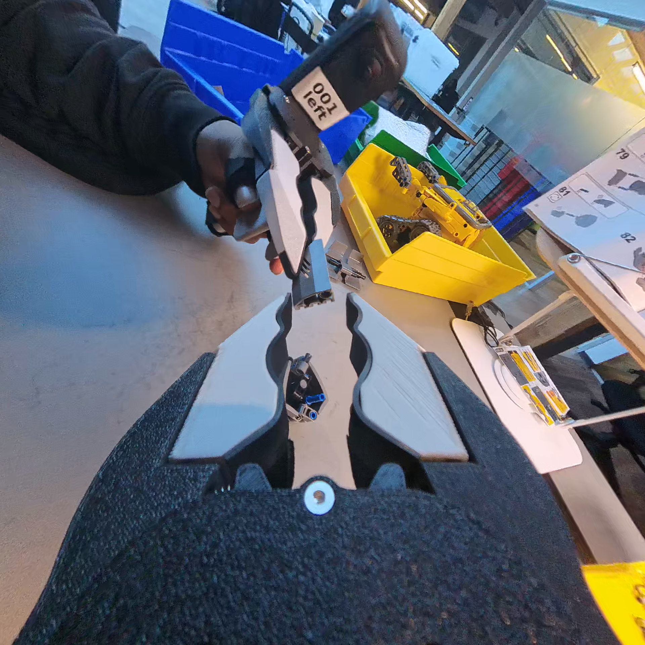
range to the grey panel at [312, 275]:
15 cm.
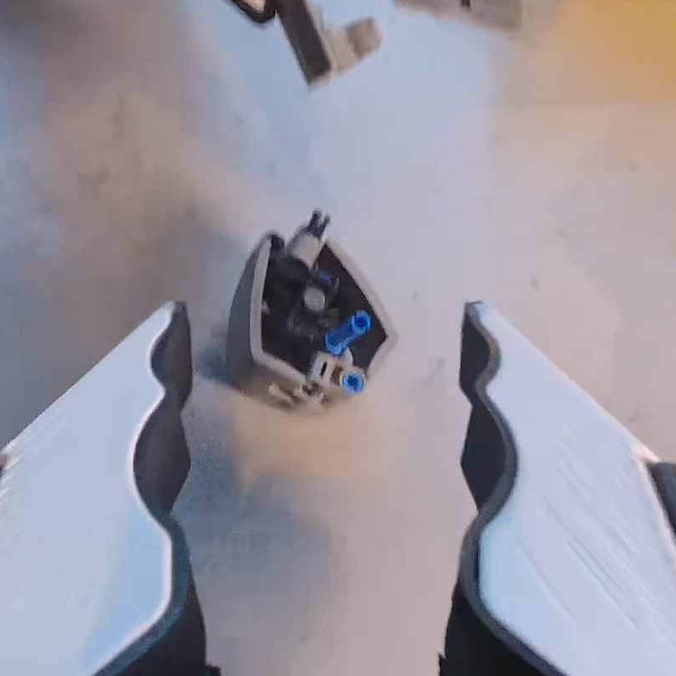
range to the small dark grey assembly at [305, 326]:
17 cm.
